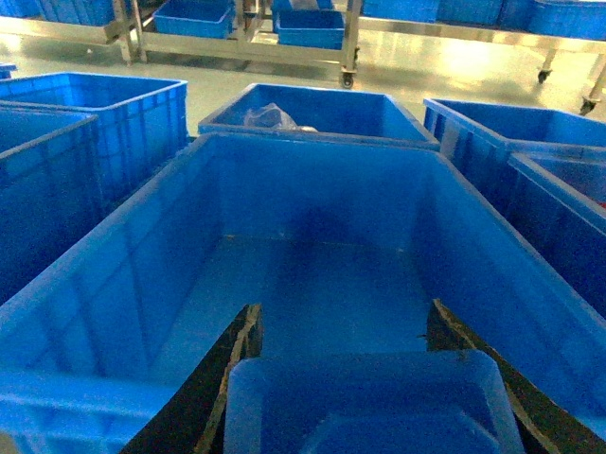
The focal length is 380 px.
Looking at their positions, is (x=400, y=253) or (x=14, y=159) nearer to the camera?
(x=14, y=159)

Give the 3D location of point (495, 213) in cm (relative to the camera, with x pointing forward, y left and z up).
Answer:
(34.4, -16.6, 2.2)

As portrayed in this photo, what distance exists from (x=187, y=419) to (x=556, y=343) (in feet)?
0.799

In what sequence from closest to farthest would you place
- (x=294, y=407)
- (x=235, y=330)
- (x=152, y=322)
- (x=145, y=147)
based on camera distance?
(x=294, y=407), (x=235, y=330), (x=152, y=322), (x=145, y=147)

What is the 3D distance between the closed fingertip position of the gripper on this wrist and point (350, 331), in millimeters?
338

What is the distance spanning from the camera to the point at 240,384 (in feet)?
0.216

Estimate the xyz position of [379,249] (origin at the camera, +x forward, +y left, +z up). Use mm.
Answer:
(567, -100, -18)

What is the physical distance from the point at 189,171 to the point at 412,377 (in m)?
0.396

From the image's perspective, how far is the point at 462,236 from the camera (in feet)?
1.257

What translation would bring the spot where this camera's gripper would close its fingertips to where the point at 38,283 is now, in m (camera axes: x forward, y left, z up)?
(0.105, 0.156, -0.002)

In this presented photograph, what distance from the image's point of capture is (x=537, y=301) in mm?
254

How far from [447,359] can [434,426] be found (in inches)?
0.64

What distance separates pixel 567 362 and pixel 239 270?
374 millimetres

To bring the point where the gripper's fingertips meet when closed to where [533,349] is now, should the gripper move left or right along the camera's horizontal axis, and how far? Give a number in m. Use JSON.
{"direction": "right", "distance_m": 0.138}

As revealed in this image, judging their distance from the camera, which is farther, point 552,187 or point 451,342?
point 552,187

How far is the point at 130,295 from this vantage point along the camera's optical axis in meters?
0.293

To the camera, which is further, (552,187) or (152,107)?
(152,107)

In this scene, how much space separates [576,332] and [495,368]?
195mm

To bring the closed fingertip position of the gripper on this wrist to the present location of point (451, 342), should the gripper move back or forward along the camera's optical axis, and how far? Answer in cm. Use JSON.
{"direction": "back", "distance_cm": 2.5}

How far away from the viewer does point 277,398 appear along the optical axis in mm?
61

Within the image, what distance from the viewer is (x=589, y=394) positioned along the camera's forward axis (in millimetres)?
205

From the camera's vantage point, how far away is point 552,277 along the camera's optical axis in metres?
0.252

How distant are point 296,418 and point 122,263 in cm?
25.7

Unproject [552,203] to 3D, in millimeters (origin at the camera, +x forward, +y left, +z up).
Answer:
(429, -271, 38)

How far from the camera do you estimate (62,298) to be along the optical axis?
212mm

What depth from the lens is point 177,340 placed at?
0.384m

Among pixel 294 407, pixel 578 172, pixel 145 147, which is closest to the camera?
pixel 294 407
